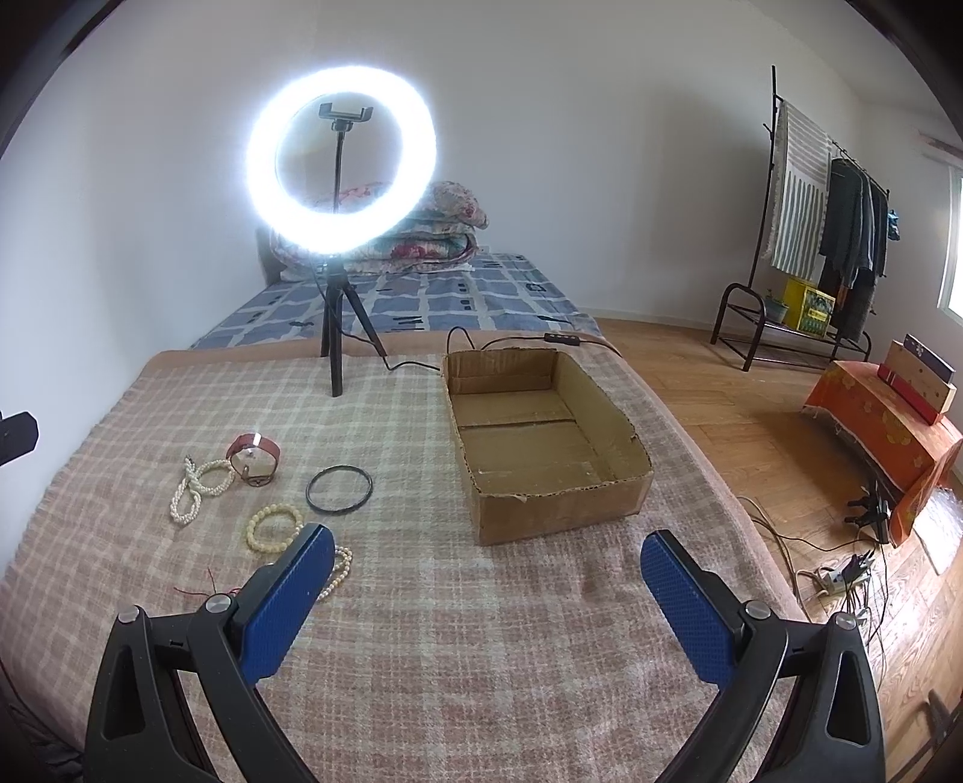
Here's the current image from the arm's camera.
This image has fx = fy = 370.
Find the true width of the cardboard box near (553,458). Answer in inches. 7.4
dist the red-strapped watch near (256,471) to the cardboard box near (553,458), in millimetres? 338
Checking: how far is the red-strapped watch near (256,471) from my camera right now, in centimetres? 35.7
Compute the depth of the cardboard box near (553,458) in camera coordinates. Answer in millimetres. 408
